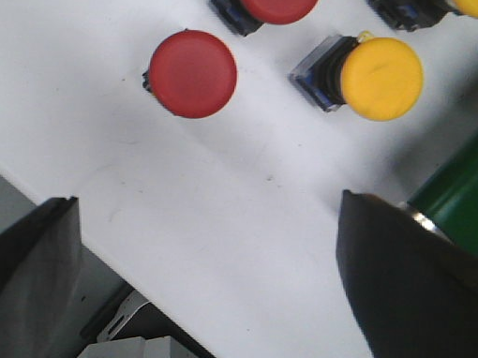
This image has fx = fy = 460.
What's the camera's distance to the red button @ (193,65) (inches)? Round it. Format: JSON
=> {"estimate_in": 8}
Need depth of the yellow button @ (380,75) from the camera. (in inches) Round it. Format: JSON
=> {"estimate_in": 8}
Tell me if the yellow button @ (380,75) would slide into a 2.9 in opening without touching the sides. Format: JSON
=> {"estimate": true}
